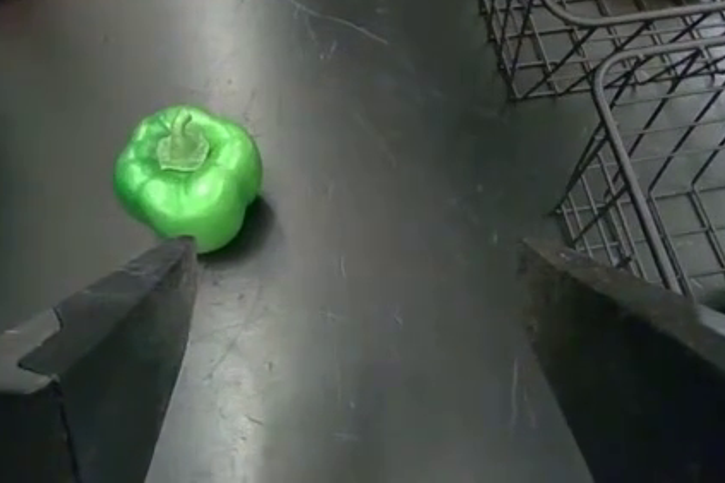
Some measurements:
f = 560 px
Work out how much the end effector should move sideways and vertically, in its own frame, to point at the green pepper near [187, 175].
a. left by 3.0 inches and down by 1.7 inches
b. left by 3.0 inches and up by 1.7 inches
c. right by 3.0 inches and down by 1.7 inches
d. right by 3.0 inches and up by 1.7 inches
a
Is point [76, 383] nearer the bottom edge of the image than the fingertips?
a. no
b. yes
b
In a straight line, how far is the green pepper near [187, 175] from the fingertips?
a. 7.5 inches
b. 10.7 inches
a
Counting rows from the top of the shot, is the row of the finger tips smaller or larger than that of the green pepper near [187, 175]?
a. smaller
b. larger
b
